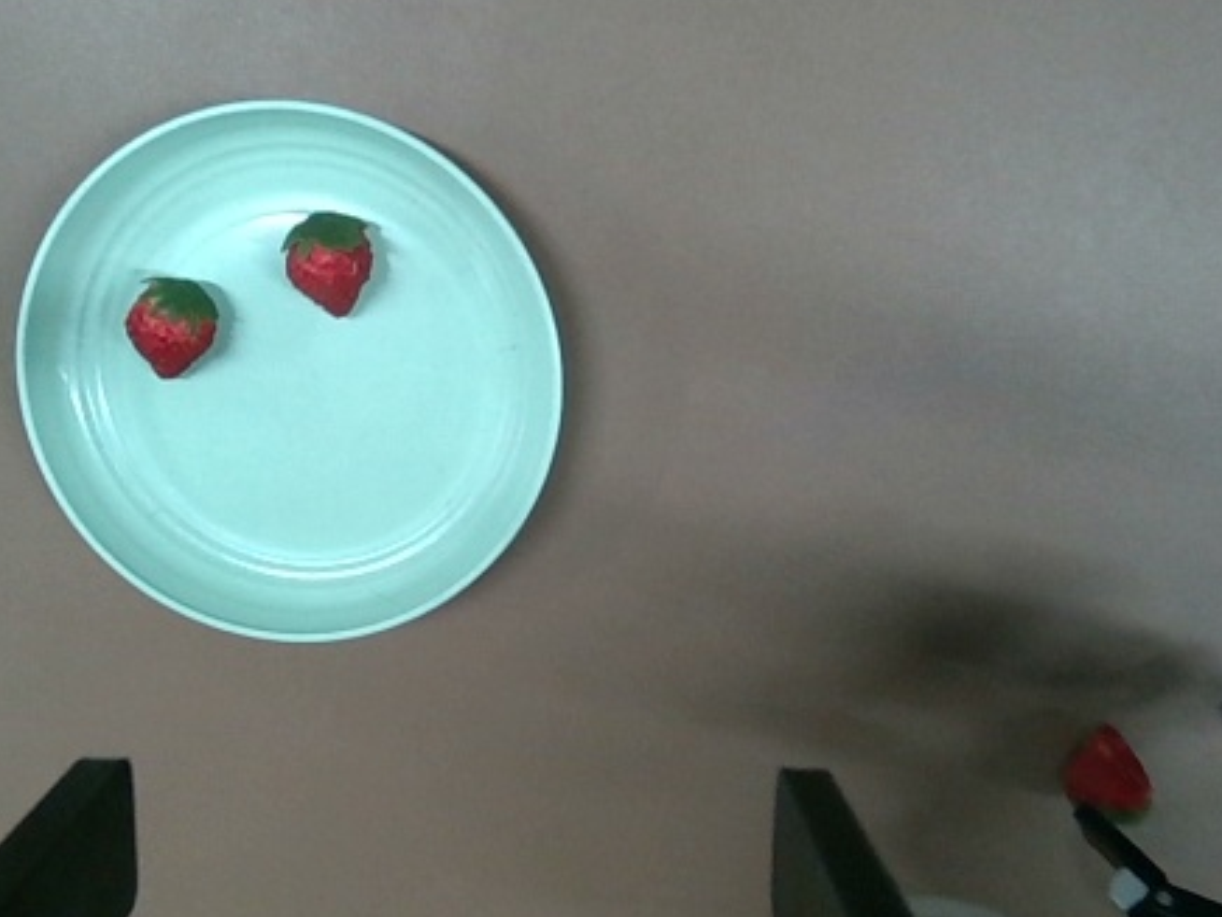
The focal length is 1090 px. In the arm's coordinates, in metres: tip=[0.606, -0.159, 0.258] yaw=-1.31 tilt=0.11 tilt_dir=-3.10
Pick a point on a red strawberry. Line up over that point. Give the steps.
Red strawberry: at (326, 250)
Going straight down, the gripper lands at: (512, 461)
Gap right in the image ≈ -0.062 m
Gap up in the image ≈ 0.079 m
Image right, in the arm's axes = (cos(yaw), sin(yaw)) = (cos(-1.31), sin(-1.31)) = (0.258, -0.966)
Image up, in the arm's axes = (-sin(yaw), cos(yaw)) = (0.966, 0.258)
Move = gap right * image right + gap up * image up = -0.062 * (0.258, -0.966) + 0.079 * (0.966, 0.258) = (0.060, 0.080) m
New position = tip + move = (0.606, -0.159) + (0.060, 0.080) = (0.666, -0.079) m
Length of the move = sqrt(0.060^2 + 0.080^2) = 0.100 m
Lined up to begin with (within 0.02 m)? 0.100 >= 0.02, so no
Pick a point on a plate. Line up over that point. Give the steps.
Plate: at (337, 469)
Going straight down, the gripper lands at: (512, 461)
Gap right in the image ≈ -0.068 m
Gap up in the image ≈ -0.006 m
Image right, in the arm's axes = (cos(yaw), sin(yaw)) = (cos(-1.31), sin(-1.31)) = (0.258, -0.966)
Image up, in the arm's axes = (-sin(yaw), cos(yaw)) = (0.966, 0.258)
Move = gap right * image right + gap up * image up = -0.068 * (0.258, -0.966) + (-0.006) * (0.966, 0.258) = (-0.023, 0.064) m
New position = tip + move = (0.606, -0.159) + (-0.023, 0.064) = (0.583, -0.095) m
Length of the move = sqrt((-0.023)^2 + 0.064^2) = 0.068 m
Lined up to begin with (within 0.02 m)? 0.068 >= 0.02, so no
